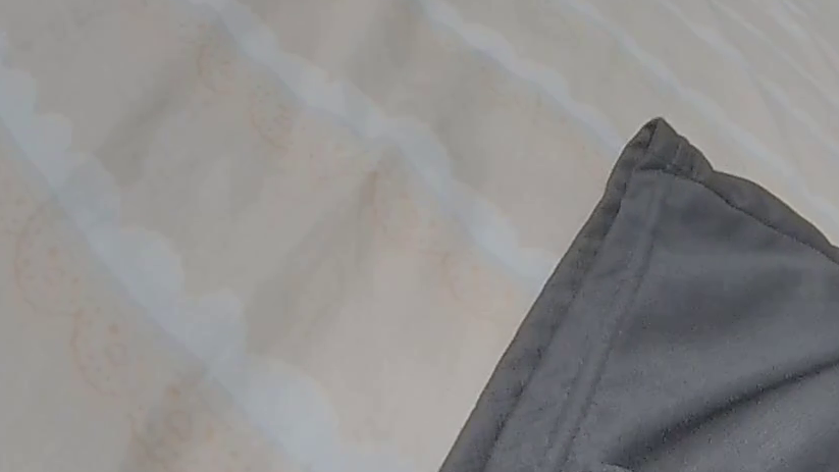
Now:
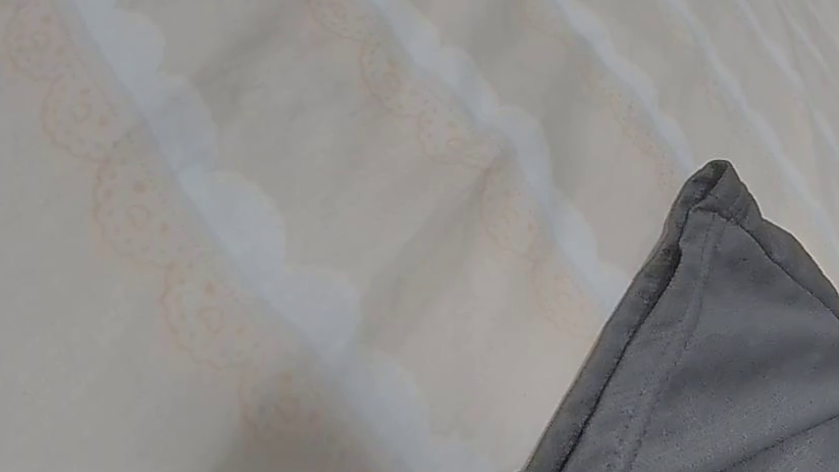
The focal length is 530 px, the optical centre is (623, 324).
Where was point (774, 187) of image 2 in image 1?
[725, 149]
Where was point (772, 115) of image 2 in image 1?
[710, 88]
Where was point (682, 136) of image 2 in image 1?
[604, 118]
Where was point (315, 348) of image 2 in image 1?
[211, 366]
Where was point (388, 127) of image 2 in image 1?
[279, 160]
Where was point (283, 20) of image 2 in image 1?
[177, 92]
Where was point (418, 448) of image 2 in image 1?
[324, 453]
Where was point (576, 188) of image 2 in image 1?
[484, 181]
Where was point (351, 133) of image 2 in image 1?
[242, 171]
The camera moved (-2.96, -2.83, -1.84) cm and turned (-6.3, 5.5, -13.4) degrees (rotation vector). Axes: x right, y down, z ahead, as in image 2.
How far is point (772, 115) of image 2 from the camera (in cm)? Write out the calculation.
Same point in image 1: (710, 88)
Lens distortion: too large to triangulate
Depth ~ 27.9 cm
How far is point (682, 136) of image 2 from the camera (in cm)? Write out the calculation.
Same point in image 1: (604, 118)
Lens distortion: small
Corrected for the turn = (604, 118) rotated by (6.3, -5.5, 13.4) degrees = (609, 42)
Shift in y = 42 - 136 = -94 px
Pixels from centre = 42 - 324 = -282 px
Depth = (focal length * move down - pixels from centre * move ahead) / shift = (530 * (-2.83) - (-282) * (-1.84)) / (-94) = (-1499.9 - 518.88) / (-94) = -2018.78 / (-94) = 21.5 cm
